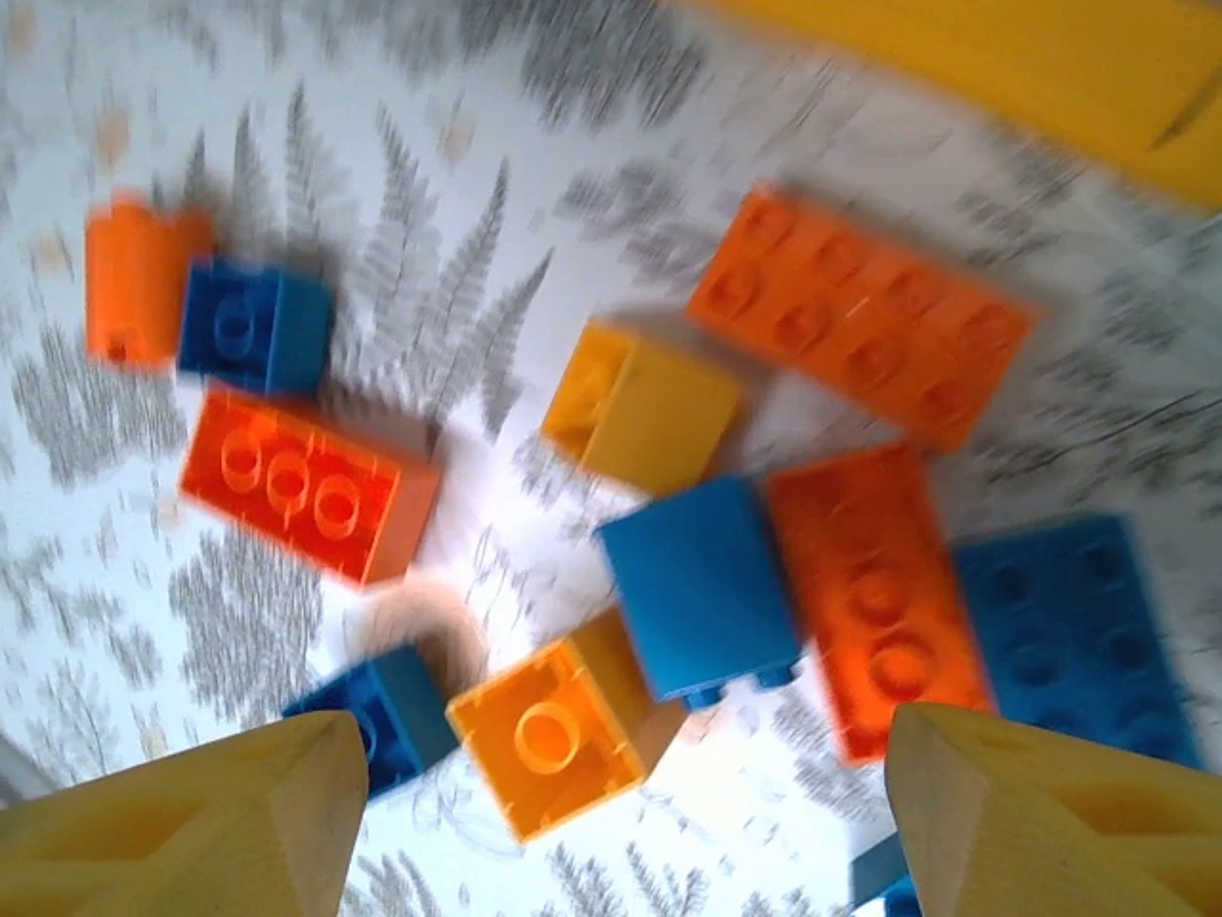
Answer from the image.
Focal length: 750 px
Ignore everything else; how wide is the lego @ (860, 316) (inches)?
approximately 1.2 inches
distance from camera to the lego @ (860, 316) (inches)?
approximately 6.0 inches
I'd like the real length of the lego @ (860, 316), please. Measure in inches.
approximately 2.5 inches
